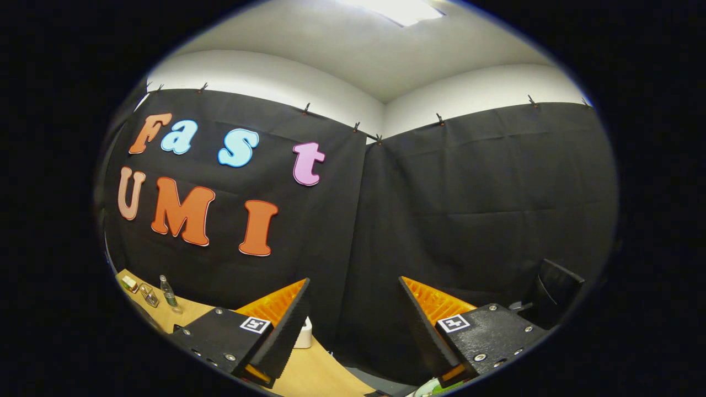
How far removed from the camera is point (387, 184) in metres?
0.875

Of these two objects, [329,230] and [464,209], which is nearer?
[464,209]

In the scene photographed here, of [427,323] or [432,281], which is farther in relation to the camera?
[432,281]

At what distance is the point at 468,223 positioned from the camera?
510 mm

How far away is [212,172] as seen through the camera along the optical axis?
0.531 meters

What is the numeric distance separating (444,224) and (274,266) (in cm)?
74.1

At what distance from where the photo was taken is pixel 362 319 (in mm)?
718

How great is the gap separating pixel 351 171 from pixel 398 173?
10.26 inches

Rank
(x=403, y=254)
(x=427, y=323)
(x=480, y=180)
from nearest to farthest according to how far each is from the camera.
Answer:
1. (x=427, y=323)
2. (x=480, y=180)
3. (x=403, y=254)

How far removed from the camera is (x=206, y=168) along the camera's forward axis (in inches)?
20.23

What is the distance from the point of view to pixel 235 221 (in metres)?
0.601

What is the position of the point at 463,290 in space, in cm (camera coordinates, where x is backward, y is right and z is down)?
(-45.1, 37.7, 34.7)

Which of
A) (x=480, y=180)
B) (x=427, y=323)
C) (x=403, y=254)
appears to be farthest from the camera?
(x=403, y=254)

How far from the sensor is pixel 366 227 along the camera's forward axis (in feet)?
2.918

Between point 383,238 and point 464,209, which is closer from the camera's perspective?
point 464,209

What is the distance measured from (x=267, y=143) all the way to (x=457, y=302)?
846 mm

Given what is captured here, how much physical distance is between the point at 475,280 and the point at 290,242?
0.761 metres

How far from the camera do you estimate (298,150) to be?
0.764 metres

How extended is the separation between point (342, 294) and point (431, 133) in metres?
1.045

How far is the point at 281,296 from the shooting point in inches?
4.20

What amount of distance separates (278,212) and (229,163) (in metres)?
0.330

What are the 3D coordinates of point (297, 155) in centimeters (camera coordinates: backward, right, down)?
(-76.4, -26.6, -25.1)

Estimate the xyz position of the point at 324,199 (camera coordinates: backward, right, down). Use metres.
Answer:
(-0.837, -0.144, -0.015)
